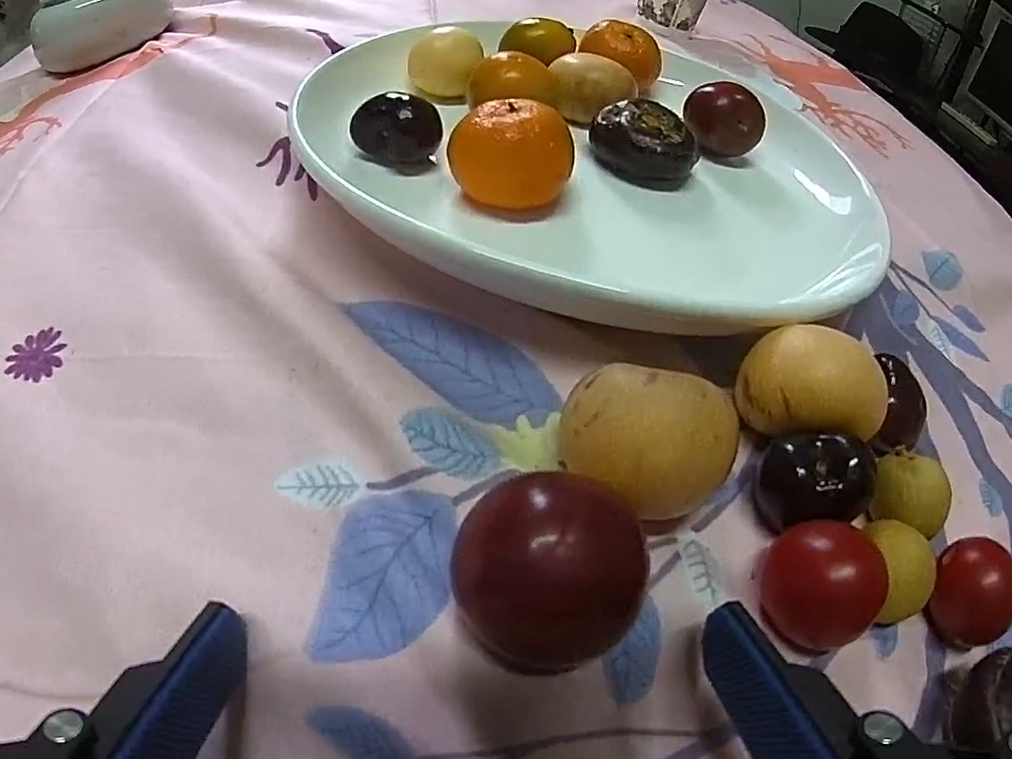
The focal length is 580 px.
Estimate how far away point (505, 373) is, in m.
0.165
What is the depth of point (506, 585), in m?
0.098
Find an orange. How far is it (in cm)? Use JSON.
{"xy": [513, 152], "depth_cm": 17.7}
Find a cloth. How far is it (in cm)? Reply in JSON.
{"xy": [46, 430], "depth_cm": 14.1}
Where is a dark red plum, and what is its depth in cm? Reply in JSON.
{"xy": [548, 572], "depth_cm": 9.8}
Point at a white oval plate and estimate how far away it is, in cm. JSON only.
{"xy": [707, 259], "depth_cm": 19.7}
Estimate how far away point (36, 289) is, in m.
0.175
